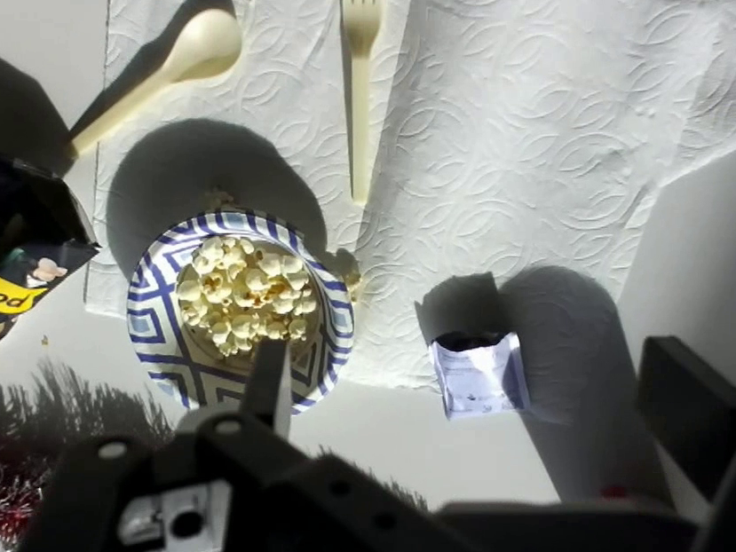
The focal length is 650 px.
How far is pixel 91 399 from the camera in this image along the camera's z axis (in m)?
0.499

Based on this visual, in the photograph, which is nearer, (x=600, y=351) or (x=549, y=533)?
(x=549, y=533)

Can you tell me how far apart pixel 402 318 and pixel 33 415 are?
30.7 cm

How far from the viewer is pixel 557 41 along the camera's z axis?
391 millimetres

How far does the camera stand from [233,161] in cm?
43.0

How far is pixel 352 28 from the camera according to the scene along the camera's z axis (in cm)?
39.5

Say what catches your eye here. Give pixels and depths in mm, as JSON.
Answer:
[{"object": "pale yellow fork", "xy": [360, 95], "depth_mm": 406}, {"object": "spoon", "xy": [206, 46], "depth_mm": 402}]

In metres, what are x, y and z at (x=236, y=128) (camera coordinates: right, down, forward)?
(-0.086, -0.096, 0.423)

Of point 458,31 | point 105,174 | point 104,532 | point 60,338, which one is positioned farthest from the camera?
point 60,338

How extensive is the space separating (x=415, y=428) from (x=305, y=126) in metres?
0.232

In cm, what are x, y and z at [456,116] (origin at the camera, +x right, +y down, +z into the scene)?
(5.5, -9.9, 40.8)

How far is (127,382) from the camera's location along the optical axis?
49.2 cm

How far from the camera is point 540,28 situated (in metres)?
0.389

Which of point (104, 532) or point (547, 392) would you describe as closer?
point (104, 532)

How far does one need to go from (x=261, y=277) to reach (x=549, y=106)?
21.1 centimetres

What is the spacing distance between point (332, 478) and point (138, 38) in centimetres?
38.8

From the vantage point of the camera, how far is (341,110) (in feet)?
1.360

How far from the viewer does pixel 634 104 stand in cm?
39.9
